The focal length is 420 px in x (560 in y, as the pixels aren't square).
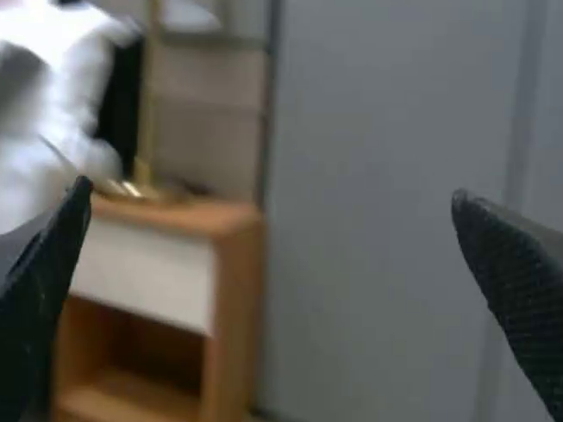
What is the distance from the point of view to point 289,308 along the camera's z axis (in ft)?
3.511

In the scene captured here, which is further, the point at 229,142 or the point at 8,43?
the point at 229,142

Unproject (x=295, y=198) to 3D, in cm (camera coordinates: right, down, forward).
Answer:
(3.0, -2.3, 104.5)

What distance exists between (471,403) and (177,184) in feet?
2.578

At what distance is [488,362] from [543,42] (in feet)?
1.702

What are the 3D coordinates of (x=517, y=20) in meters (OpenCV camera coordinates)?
(0.482, -0.295, 0.906)

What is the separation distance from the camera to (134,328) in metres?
1.144

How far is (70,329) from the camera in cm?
92.1

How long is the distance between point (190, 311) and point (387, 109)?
55.2cm

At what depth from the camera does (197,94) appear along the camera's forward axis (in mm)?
1086

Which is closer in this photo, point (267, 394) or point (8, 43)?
point (8, 43)

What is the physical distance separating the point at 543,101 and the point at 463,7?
21.7 cm

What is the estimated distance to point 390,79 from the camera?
38.33 inches

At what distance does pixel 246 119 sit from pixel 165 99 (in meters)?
0.235

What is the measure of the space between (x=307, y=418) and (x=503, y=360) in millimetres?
462

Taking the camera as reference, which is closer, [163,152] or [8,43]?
[8,43]

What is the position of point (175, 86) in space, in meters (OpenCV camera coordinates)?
(-0.285, -0.249, 1.099)

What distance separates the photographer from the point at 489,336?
3.165 feet

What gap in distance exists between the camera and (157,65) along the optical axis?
3.189 feet

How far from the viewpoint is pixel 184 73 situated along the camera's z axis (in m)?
1.090

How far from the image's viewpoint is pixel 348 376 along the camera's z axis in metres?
1.047
